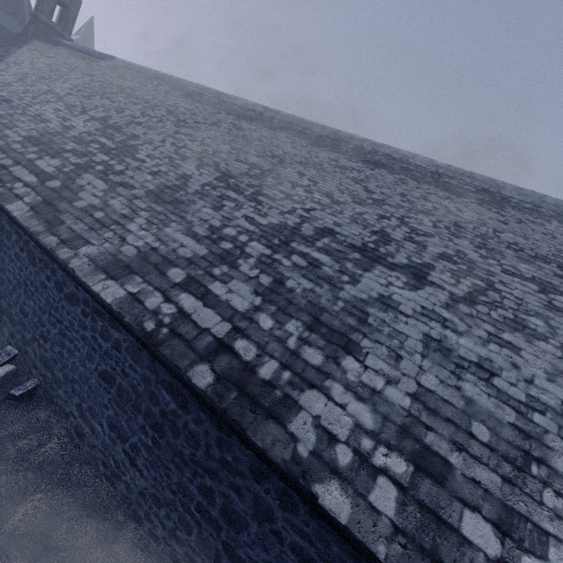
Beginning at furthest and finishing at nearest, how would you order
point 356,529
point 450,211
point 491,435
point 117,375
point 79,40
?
point 79,40 → point 450,211 → point 117,375 → point 491,435 → point 356,529

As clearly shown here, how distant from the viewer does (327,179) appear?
306 inches

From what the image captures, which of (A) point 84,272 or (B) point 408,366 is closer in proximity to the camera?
(B) point 408,366

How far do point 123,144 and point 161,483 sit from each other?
8639 millimetres

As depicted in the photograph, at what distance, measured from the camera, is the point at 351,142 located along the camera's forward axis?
9.48 metres

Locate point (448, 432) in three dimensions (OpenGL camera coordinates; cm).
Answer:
(200, -181, -338)

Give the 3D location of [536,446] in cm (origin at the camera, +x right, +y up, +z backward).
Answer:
(301, -195, -332)

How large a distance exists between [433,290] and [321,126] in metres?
7.80

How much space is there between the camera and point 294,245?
18.4 ft

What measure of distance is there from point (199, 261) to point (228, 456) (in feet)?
10.2

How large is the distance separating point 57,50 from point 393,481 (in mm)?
23823

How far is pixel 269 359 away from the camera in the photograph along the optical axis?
3.90m

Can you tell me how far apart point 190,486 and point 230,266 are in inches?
130

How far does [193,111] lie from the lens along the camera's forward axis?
10836 mm

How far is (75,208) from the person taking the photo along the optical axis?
19.6 ft

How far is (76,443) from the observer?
4828 mm

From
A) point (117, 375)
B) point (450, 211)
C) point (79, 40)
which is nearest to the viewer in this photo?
point (117, 375)

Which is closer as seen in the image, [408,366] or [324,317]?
[408,366]

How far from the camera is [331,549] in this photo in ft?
9.78

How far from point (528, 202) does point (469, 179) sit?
5.04 feet

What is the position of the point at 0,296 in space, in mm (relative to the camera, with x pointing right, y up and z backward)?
(-6147, -337, -6156)

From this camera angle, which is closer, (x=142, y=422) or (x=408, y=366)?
(x=408, y=366)

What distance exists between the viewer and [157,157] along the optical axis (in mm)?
7949
